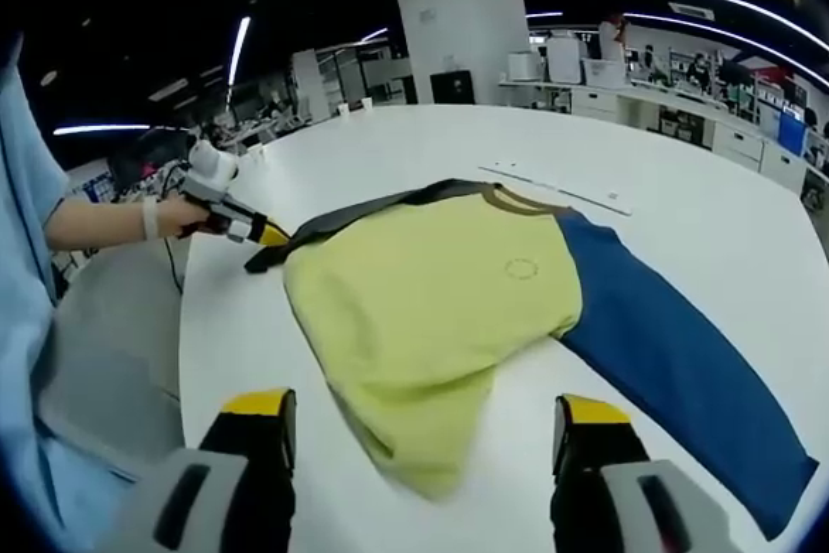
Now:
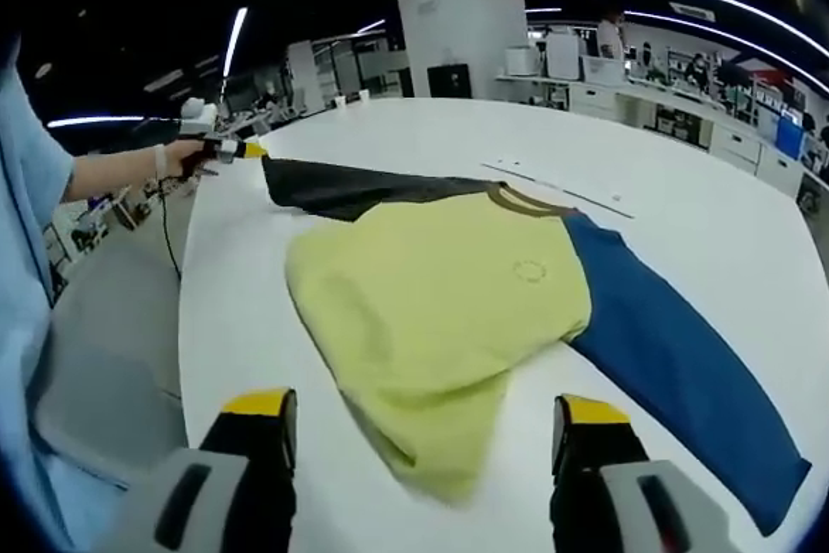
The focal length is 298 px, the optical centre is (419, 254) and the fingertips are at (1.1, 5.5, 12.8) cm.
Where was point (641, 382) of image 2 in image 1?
[634, 378]
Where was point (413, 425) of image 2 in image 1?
[395, 417]
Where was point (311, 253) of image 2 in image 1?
[308, 257]
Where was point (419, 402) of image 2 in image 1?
[402, 396]
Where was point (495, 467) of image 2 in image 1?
[479, 462]
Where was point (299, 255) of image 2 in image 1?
[296, 259]
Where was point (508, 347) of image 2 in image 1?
[496, 343]
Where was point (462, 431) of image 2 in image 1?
[444, 425]
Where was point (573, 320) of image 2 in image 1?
[563, 316]
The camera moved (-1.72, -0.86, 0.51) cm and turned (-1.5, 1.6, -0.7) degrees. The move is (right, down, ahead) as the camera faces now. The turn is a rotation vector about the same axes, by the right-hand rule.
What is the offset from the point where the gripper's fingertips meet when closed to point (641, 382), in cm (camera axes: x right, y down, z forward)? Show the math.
Match in image 1: (634, 378)
Lens distortion: too large to triangulate
Depth by eye ≈ 16.7 cm
Right of the camera ≈ 17.1 cm
Down from the camera ≈ 9.8 cm
Offset = (right, down, depth) − fingertips = (17.1, 9.8, 16.7) − (1.1, 5.5, 12.8) = (16.0, 4.3, 3.9) cm
Between the fingers? no
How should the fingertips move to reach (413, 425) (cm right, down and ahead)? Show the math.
Match in image 1: (395, 417)
Lens distortion: too large to triangulate
Depth by eye ≈ 16.8 cm
Right of the camera ≈ -0.4 cm
Down from the camera ≈ 10.8 cm
Offset = (right, down, depth) − fingertips = (-0.4, 10.8, 16.8) − (1.1, 5.5, 12.8) = (-1.5, 5.3, 4.0) cm
Between the fingers? no
